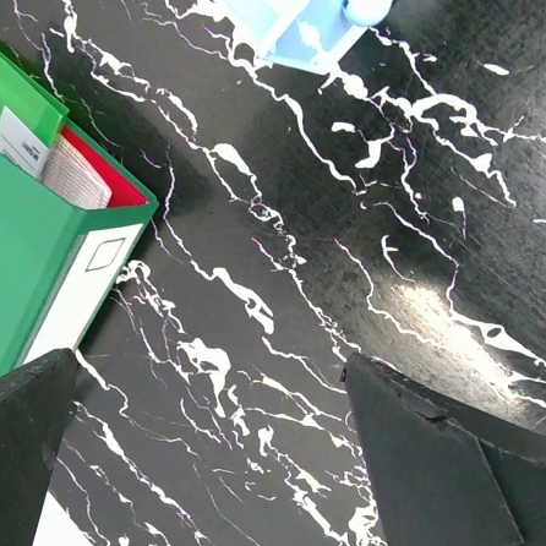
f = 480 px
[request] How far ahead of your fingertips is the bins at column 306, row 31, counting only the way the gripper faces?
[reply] Approximately 12.0 centimeters.
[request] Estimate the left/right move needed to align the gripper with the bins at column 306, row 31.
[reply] 3.7 centimeters to the right.
